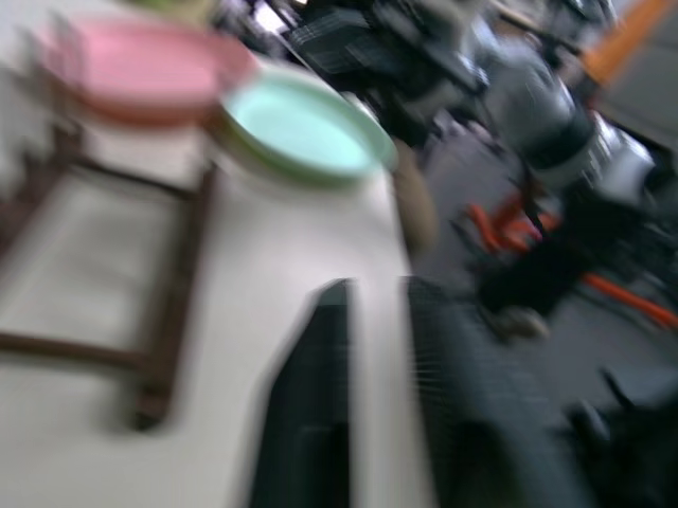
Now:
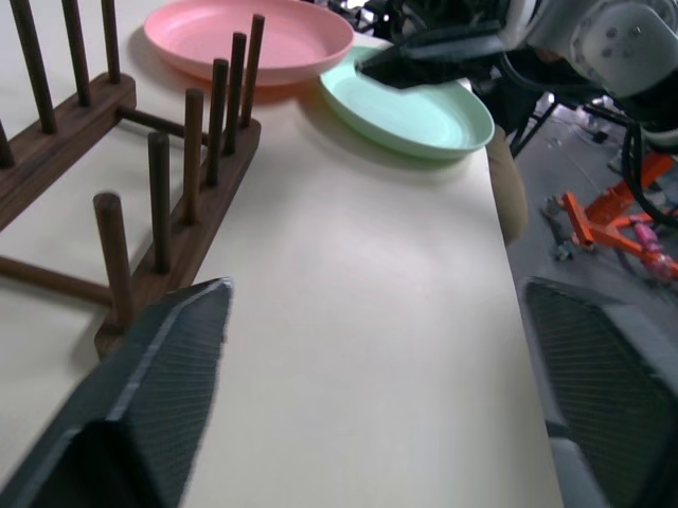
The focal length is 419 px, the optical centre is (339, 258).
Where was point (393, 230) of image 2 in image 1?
[305, 248]
